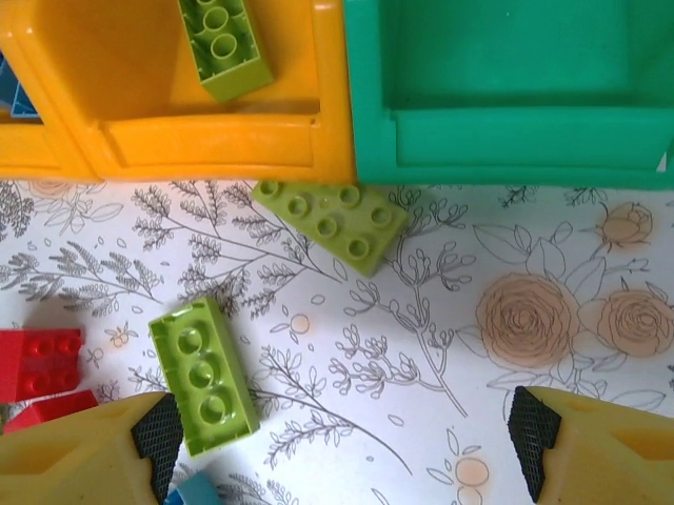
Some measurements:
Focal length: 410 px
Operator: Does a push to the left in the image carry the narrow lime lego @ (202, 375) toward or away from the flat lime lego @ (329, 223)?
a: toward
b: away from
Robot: b
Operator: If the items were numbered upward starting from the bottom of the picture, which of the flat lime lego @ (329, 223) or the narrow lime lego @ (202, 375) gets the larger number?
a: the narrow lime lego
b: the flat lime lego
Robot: b
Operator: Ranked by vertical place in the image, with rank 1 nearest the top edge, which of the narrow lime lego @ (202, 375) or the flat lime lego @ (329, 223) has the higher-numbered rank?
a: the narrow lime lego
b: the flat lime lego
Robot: a
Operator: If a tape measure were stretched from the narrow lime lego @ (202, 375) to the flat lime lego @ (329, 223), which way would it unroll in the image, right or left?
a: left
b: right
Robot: b
